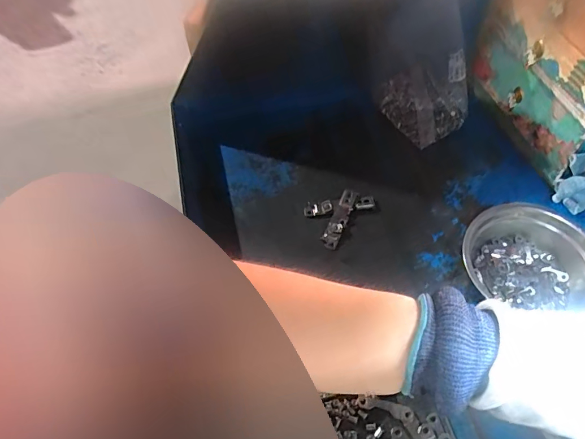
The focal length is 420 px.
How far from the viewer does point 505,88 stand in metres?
0.574

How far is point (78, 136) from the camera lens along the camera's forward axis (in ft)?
5.086

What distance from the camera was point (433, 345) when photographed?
0.197 m

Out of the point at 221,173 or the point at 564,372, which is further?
the point at 221,173

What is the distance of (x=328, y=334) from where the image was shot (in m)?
0.216

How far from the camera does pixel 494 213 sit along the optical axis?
44.4 cm

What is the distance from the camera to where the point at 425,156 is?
573mm

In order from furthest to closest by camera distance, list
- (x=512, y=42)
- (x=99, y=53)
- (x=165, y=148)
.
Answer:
(x=99, y=53), (x=165, y=148), (x=512, y=42)

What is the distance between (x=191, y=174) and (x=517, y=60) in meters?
0.449

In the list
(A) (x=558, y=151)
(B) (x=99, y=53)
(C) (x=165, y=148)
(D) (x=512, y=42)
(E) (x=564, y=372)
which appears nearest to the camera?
(E) (x=564, y=372)

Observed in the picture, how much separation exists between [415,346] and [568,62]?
1.417 feet

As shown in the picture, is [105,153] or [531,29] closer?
[531,29]

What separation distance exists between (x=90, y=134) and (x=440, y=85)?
4.220ft

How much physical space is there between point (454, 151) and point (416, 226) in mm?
139

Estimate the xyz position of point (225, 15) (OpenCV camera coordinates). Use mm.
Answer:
(-67, -211, 463)

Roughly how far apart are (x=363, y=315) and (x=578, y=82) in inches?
16.51

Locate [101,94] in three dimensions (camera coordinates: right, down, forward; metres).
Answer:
(-0.660, -0.433, 1.590)

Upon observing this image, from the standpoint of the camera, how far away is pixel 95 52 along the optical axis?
1740mm

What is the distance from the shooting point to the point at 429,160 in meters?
0.566

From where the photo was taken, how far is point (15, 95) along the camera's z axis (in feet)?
5.546

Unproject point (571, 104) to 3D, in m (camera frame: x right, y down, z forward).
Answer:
(0.321, -0.133, 0.466)

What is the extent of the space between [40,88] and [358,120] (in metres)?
1.520
